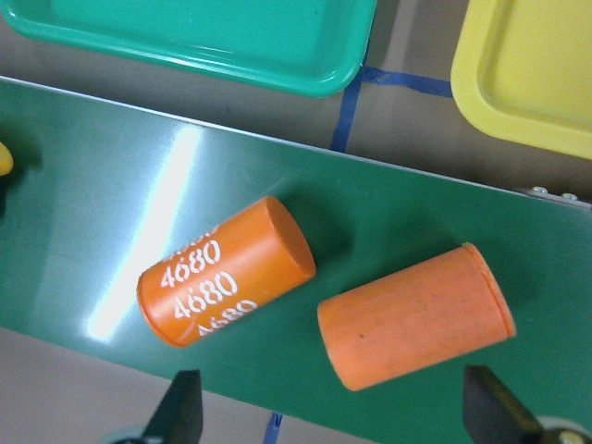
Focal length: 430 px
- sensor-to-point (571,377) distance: 0.219 m
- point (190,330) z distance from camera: 0.210 m
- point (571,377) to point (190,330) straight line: 0.195 m
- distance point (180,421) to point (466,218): 0.162 m
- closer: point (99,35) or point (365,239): Point (365,239)
